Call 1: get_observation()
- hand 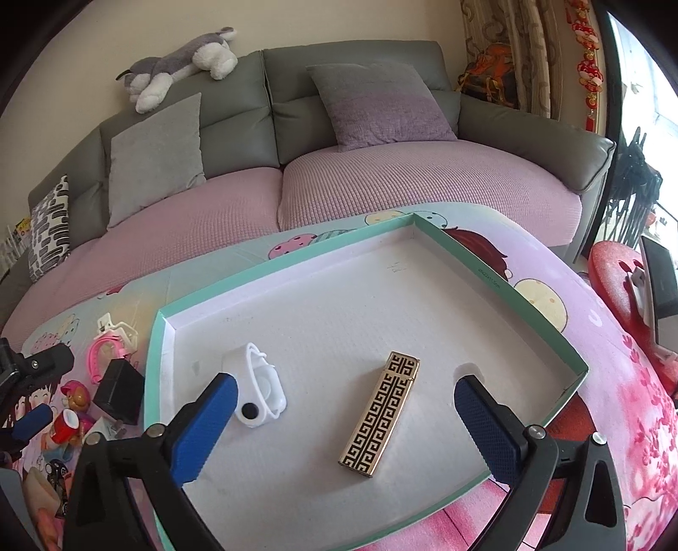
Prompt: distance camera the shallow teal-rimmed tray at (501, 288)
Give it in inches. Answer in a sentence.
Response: That's 7.3 inches.

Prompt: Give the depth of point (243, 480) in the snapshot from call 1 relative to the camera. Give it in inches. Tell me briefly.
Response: Estimated at 5.1 inches.

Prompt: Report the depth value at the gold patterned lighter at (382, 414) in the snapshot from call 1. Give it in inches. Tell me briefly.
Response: Roughly 5.5 inches.

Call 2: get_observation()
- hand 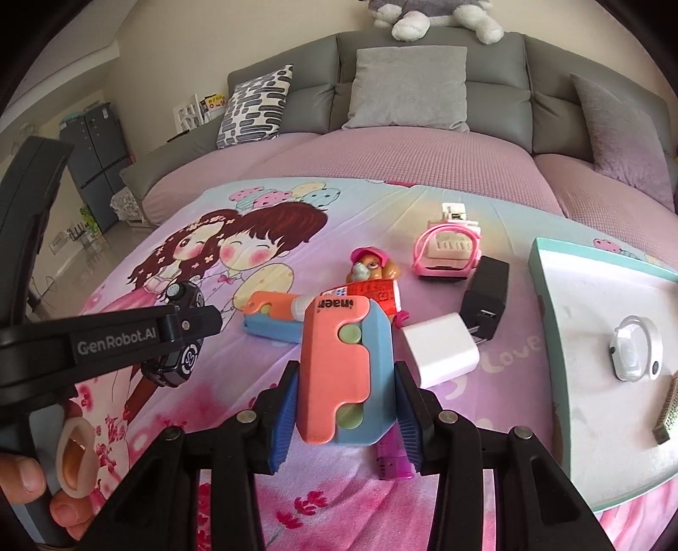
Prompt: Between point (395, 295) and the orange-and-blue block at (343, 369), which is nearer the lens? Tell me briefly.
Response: The orange-and-blue block at (343, 369).

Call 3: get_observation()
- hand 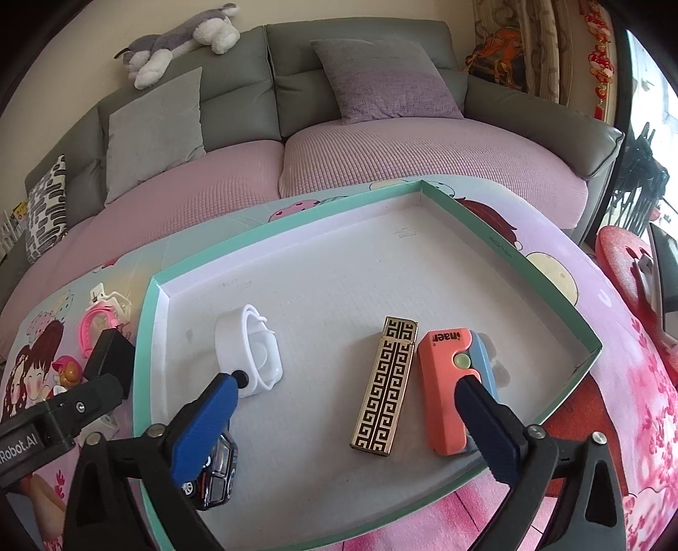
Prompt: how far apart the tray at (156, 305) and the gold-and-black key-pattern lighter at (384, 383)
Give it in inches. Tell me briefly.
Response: Approximately 8.0 inches.

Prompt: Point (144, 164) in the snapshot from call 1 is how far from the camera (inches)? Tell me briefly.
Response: Estimated at 22.1 inches.

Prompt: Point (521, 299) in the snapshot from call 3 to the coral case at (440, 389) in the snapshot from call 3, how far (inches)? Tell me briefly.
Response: roughly 4.4 inches

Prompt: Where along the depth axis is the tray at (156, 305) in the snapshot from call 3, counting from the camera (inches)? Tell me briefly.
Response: About 7.5 inches from the camera.

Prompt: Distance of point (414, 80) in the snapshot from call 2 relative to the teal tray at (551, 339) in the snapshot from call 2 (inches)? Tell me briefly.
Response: Roughly 32.8 inches in a straight line.

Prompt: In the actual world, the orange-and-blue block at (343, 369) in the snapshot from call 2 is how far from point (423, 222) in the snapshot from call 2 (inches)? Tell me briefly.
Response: Roughly 9.0 inches in a straight line.

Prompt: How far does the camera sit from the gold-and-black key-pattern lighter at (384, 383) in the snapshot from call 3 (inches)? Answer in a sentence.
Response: I'd estimate 5.2 inches.

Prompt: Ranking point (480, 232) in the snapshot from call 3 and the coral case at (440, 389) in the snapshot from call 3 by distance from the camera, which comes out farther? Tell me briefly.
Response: Probably point (480, 232) in the snapshot from call 3.

